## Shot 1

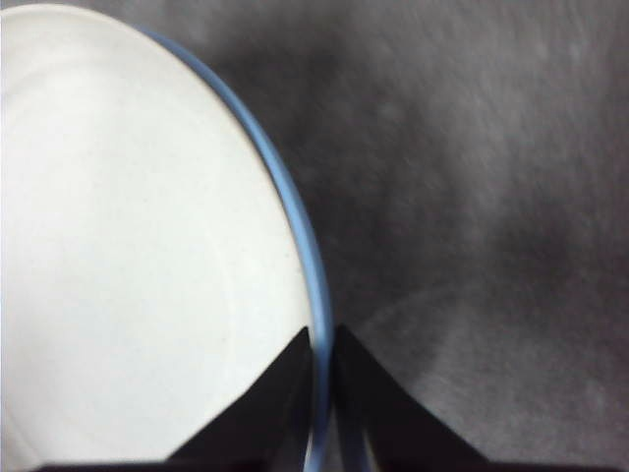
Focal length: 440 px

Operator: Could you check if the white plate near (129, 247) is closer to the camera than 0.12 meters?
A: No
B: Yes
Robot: A
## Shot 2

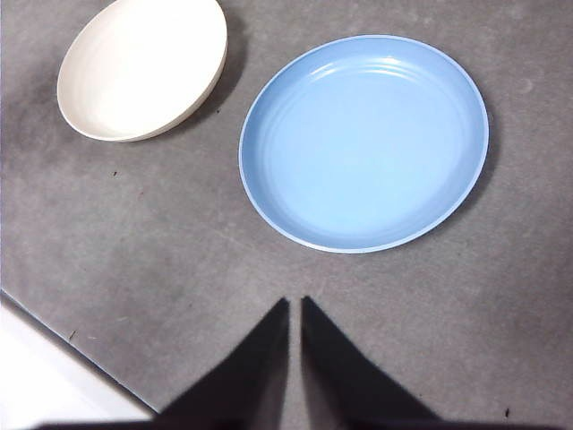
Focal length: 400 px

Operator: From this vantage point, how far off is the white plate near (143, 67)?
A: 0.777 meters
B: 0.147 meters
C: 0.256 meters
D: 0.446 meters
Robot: D
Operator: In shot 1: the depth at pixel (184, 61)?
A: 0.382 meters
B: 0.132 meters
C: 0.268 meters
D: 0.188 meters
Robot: B
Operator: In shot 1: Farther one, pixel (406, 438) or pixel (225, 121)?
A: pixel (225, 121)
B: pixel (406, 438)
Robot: A
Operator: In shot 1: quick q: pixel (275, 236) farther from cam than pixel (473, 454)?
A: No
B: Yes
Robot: B
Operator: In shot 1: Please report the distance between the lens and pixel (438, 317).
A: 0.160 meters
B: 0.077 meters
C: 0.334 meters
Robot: A
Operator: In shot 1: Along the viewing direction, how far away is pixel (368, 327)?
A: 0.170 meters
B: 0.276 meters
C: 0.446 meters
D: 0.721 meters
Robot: A
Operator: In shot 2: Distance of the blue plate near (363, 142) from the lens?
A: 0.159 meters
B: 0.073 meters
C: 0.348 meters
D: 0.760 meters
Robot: C
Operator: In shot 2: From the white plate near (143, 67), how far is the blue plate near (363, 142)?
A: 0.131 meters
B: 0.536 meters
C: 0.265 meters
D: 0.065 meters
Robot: C
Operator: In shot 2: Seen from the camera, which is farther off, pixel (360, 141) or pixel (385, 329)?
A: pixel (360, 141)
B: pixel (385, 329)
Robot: A
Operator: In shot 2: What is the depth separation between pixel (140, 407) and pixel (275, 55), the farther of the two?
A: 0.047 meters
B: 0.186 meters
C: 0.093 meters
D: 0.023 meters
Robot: C
